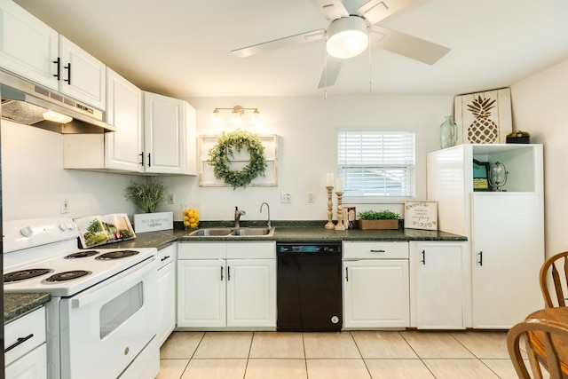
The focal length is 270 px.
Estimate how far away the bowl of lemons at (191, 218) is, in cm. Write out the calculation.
Endpoints: (191, 207), (191, 228)
Physical span ≈ 23.1 cm
Apparent span = 228 − 207 = 21 px
Depth = focal length × physical span ÷ apparent span = 270 × 23.1 ÷ 21 = 297.0 cm
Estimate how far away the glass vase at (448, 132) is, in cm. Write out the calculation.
Endpoints: (448, 115), (449, 147)
Physical span ≈ 33.4 cm
Apparent span = √((449 − 448)² + (147 − 115)²) = 32 px
Depth = focal length × physical span ÷ apparent span = 270 × 33.4 ÷ 32 = 281.8 cm
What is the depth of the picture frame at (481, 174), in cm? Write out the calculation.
Endpoints: (476, 159), (476, 191)
Physical span ≈ 32.0 cm
Apparent span = 191 − 159 = 32 px
Depth = focal length × physical span ÷ apparent span = 270 × 32.0 ÷ 32 = 270.0 cm
